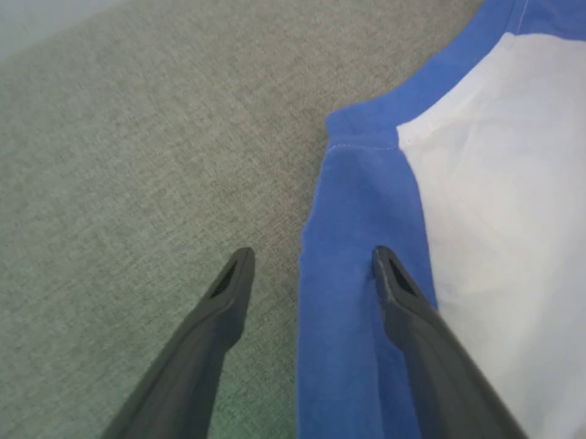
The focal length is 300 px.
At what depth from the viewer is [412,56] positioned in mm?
156

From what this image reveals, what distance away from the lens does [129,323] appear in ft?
0.39

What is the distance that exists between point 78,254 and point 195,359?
89 mm

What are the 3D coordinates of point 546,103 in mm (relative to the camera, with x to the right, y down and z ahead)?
(128, -59, 136)

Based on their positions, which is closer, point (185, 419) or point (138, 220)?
point (185, 419)

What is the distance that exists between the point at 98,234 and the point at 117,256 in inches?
0.50

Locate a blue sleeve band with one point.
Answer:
(357,201)

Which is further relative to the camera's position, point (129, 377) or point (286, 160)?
point (286, 160)

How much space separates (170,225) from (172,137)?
0.04m

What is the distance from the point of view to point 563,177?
0.12 m

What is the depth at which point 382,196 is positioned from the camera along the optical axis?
4.81 inches

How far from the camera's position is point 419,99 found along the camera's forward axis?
0.466 feet

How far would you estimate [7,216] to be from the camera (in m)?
0.13

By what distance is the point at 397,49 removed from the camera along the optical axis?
15.8 cm

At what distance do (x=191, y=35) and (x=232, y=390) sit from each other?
170mm

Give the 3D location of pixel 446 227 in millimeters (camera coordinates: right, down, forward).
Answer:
(64, 3, 120)

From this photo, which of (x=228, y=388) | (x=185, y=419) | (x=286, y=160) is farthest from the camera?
(x=286, y=160)

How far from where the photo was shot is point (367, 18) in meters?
0.16
